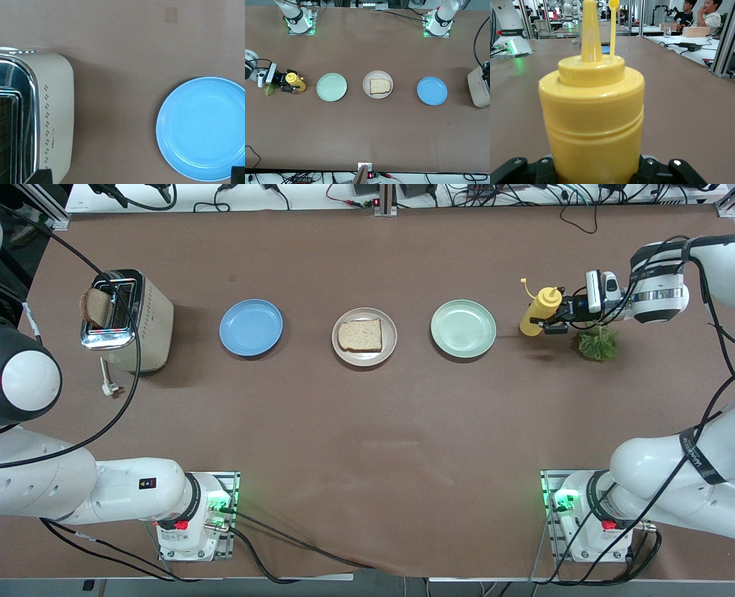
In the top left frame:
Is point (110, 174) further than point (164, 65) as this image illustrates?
Yes

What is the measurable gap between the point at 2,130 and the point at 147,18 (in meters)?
0.306

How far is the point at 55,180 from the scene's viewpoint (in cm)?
52.6

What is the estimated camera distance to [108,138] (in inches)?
23.87

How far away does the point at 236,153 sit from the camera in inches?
22.35

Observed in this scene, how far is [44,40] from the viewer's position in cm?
59.2

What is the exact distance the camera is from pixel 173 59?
0.565 meters

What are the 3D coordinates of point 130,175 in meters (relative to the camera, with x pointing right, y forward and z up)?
(0.018, 0.612, -0.163)

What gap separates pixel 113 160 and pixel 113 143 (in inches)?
1.28

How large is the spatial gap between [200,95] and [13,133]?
1.057 ft

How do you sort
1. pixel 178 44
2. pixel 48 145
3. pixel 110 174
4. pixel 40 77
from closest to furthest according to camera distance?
pixel 40 77, pixel 48 145, pixel 178 44, pixel 110 174

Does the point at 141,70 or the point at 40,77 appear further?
the point at 141,70

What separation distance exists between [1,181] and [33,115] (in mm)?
121

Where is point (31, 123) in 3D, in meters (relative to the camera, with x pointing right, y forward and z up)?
(-0.120, 0.427, -0.040)

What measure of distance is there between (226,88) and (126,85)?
19.2 centimetres

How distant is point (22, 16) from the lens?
23.25 inches

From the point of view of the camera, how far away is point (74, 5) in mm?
573

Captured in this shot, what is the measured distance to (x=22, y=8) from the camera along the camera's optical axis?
0.588 metres

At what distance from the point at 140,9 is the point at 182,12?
81 mm

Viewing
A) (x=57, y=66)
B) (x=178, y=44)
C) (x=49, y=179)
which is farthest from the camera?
(x=178, y=44)

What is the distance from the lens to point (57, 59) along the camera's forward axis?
0.536 m

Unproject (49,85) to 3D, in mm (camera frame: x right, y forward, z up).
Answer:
(-107, 465, 11)
